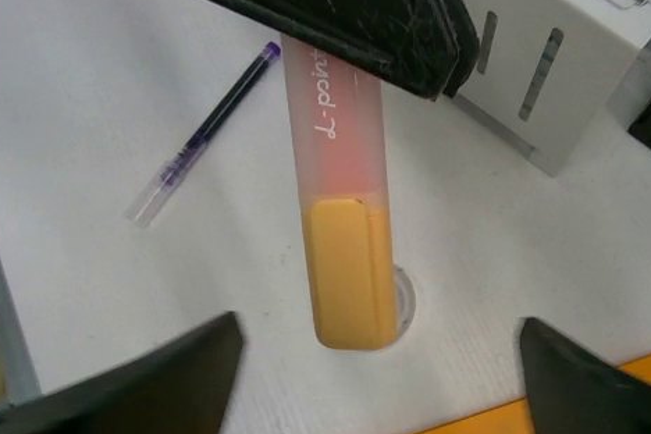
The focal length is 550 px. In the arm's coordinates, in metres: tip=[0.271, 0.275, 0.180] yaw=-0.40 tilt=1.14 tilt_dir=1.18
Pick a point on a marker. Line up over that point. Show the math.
Marker: pixel (340, 205)
Spot straight below the gripper: (379, 328)
Gap right in the image ≈ -0.009 m
Gap up in the image ≈ 0.027 m
Image right, in the arm's axes = (cos(yaw), sin(yaw)) = (cos(-0.40), sin(-0.40)) = (0.921, -0.389)
Image up, in the arm's axes = (-sin(yaw), cos(yaw)) = (0.389, 0.921)
Move = gap right · image right + gap up · image up = -0.009 · (0.921, -0.389) + 0.027 · (0.389, 0.921) = (0.002, 0.028) m
New position = tip + move = (0.271, 0.275) + (0.002, 0.028) = (0.273, 0.303) m
Length of the move = √(0.002² + 0.028²) = 0.028 m
Lined up to begin with (within 0.02 m)? 0.028 ≥ 0.02, so no
